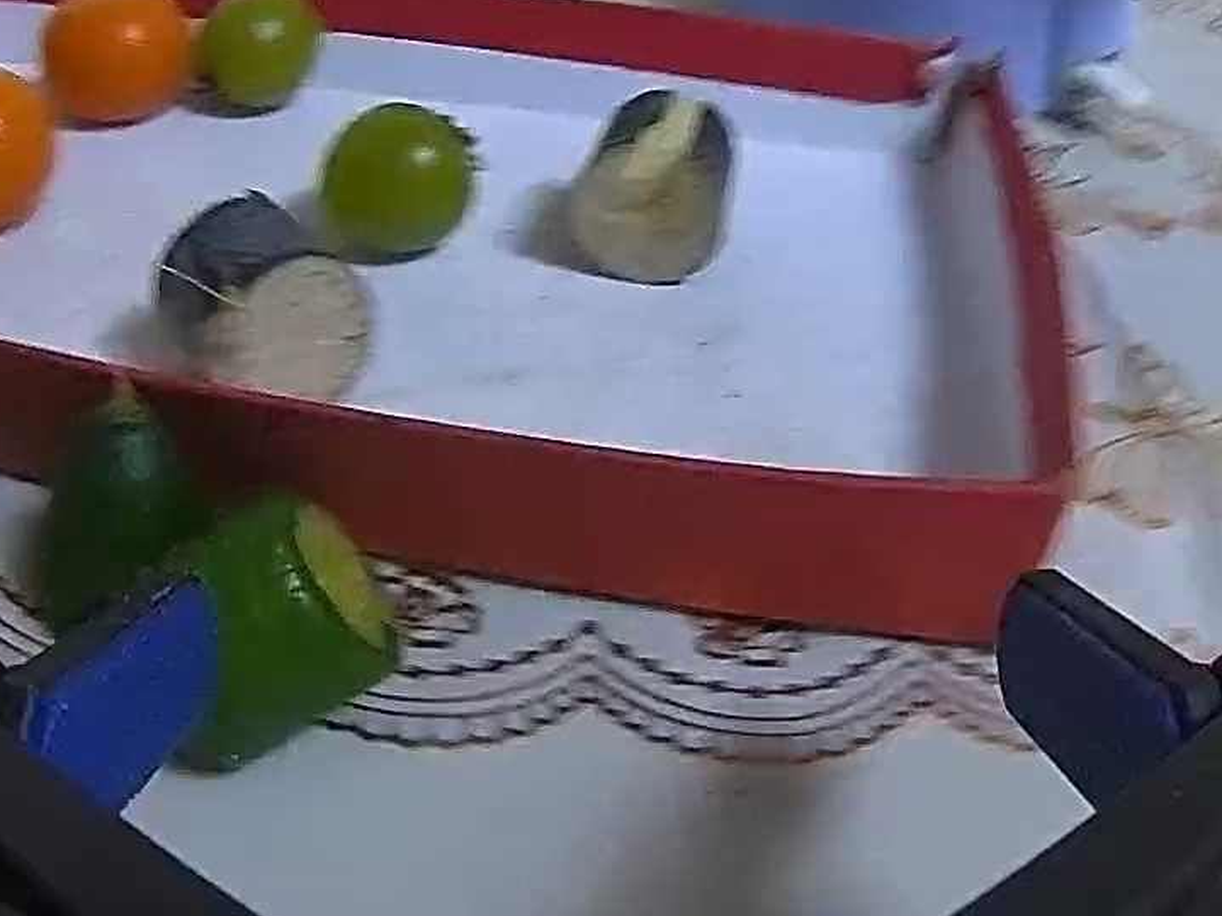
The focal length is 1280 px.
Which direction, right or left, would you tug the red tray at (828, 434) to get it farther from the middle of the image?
right
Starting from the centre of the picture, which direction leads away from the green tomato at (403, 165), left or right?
right
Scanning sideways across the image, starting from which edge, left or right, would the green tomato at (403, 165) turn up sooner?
left
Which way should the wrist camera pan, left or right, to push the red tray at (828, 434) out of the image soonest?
left
